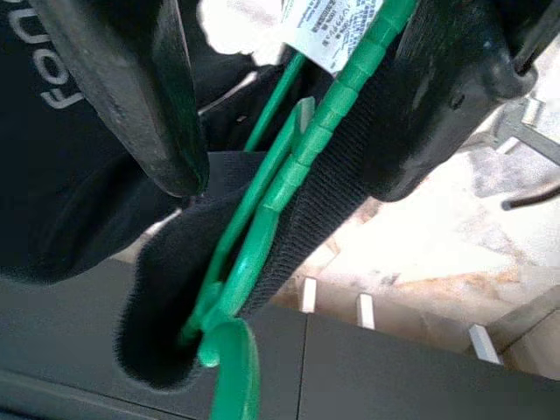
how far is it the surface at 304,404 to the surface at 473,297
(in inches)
24.7 inches.
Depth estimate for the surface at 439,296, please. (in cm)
103.9 centimeters.
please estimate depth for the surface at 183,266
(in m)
0.093 meters.
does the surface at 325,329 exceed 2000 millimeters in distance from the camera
No.
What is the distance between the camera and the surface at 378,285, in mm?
1053 millimeters.
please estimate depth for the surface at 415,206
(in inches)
35.7 inches.
